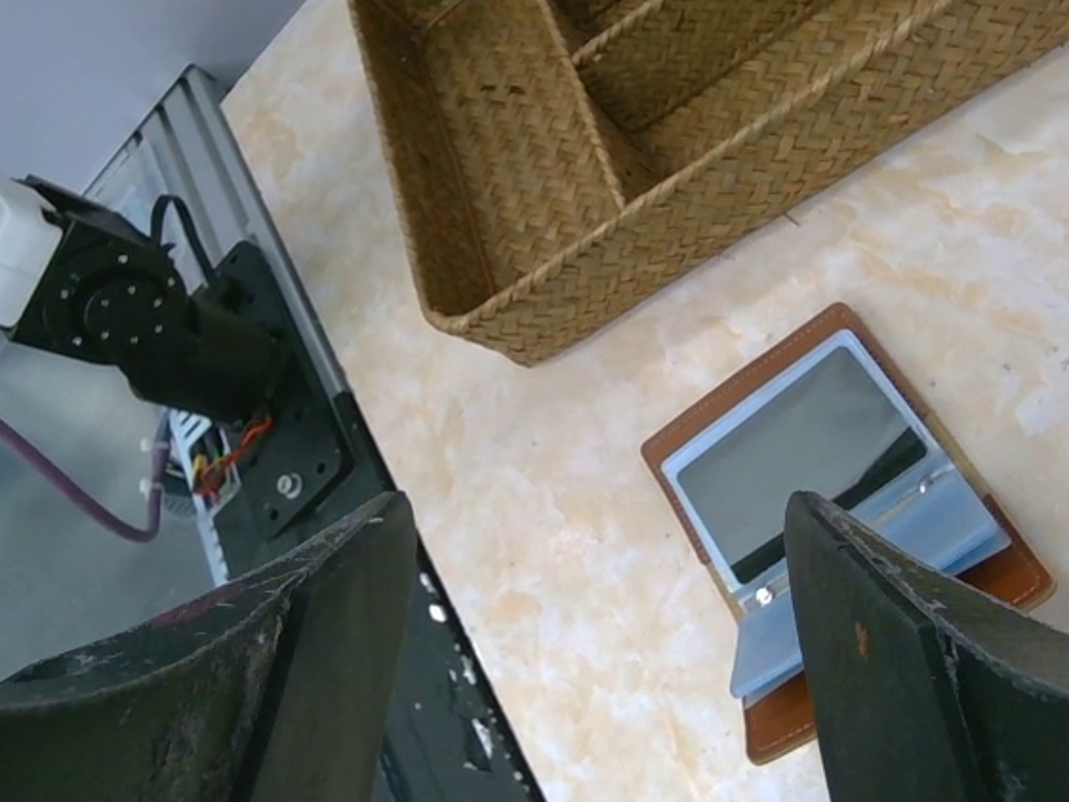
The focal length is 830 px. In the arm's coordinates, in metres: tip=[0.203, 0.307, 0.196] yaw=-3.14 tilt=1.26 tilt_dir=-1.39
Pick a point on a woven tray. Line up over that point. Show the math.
Woven tray: pixel (635, 84)
Spot straight below the gripper: (845, 603)
Offset right in the image ≈ -0.064 m
Offset up in the image ≈ 0.226 m
Image right, in the arm's axes = (cos(yaw), sin(yaw)) = (cos(-3.14), sin(-3.14)) = (-1.000, -0.002)
Image up, in the arm's axes = (-sin(yaw), cos(yaw)) = (0.002, -1.000)
Move = offset right × image right + offset up × image up = -0.064 × (-1.000, -0.002) + 0.226 × (0.002, -1.000) = (0.064, -0.226) m
Goal = tip + move = (0.203, 0.307) + (0.064, -0.226) = (0.267, 0.081) m
Distance to move = √(0.064² + (-0.226)²) = 0.235 m
Already lined up (within 0.02 m)? 0.235 ≥ 0.02, so no
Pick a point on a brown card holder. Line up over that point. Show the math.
Brown card holder: pixel (1010, 576)
Spot straight below the gripper: (845, 603)
Offset right in the image ≈ 0.058 m
Offset up in the image ≈ 0.004 m
Image right, in the arm's axes = (cos(yaw), sin(yaw)) = (cos(-3.14), sin(-3.14)) = (-1.000, -0.002)
Image up, in the arm's axes = (-sin(yaw), cos(yaw)) = (0.002, -1.000)
Move = offset right × image right + offset up × image up = 0.058 × (-1.000, -0.002) + 0.004 × (0.002, -1.000) = (-0.058, -0.004) m
Goal = tip + move = (0.203, 0.307) + (-0.058, -0.004) = (0.145, 0.303) m
Distance to move = √((-0.058)² + (-0.004)²) = 0.058 m
Already lined up (within 0.02 m)? 0.058 ≥ 0.02, so no
